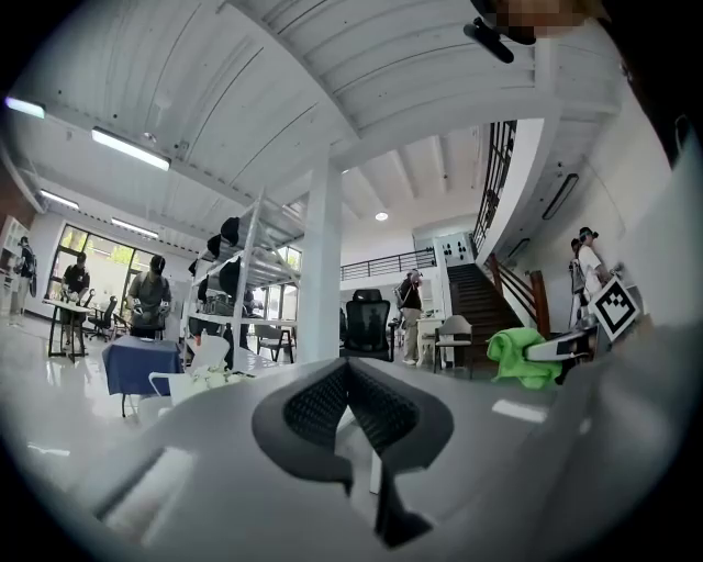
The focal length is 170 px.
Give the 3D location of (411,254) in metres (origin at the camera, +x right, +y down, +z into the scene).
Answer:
(2.751, -1.000, 6.713)

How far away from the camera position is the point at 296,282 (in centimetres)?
128.9

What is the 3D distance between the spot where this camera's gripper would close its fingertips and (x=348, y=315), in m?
1.845

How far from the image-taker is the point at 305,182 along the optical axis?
1.927 meters

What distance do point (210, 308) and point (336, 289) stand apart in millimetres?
1478

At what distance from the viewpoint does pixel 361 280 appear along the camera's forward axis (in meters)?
7.517

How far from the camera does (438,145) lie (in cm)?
406.7

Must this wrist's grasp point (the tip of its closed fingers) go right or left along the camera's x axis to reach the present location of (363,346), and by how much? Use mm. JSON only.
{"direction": "right", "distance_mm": 176}

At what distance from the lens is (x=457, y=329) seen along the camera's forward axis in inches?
79.72

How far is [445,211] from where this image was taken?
5.880 meters

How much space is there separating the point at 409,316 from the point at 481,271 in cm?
352.5

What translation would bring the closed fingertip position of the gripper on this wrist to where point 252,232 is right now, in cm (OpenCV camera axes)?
(-62.7, -35.3, 87.4)

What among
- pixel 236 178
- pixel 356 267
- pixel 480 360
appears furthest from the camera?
pixel 356 267

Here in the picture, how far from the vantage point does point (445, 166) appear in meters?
4.765

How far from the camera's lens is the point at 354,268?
8.038 metres

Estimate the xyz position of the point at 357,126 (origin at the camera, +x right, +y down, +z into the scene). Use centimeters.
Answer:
(11.6, -157.1, 136.6)

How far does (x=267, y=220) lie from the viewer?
132.3 centimetres

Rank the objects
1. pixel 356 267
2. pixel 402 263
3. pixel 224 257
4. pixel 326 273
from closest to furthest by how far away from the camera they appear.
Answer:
pixel 326 273 → pixel 224 257 → pixel 402 263 → pixel 356 267

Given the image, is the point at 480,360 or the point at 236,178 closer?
the point at 236,178

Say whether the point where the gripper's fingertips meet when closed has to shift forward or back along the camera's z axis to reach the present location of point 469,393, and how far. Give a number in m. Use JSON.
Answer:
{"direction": "back", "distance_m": 0.056}

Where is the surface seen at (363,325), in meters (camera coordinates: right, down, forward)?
(0.186, 0.541, 1.816)

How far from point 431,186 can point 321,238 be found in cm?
673.8

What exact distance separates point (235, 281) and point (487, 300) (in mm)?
4910

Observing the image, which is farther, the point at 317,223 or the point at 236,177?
the point at 236,177

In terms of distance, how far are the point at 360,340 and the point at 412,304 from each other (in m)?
1.789

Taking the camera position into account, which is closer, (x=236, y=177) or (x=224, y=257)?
(x=224, y=257)

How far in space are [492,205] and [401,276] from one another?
13.504ft
